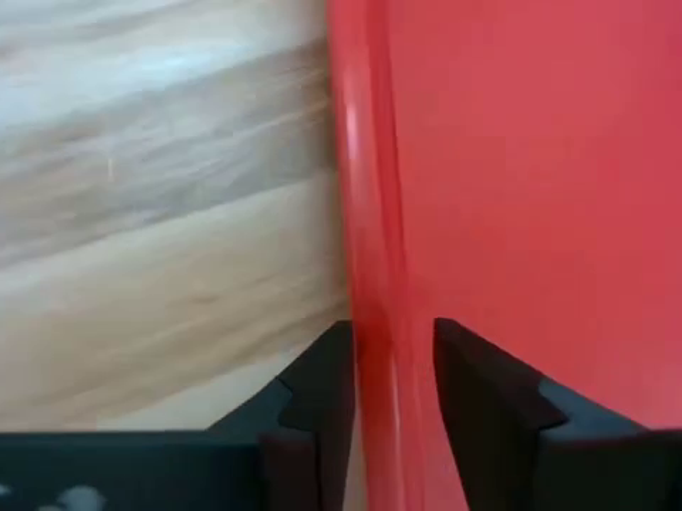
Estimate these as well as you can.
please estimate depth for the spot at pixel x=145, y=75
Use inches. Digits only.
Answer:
4.9
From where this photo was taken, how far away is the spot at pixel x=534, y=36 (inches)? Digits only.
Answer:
5.0
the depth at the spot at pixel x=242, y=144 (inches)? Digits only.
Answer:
5.1
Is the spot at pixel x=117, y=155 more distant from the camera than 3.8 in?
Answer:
Yes
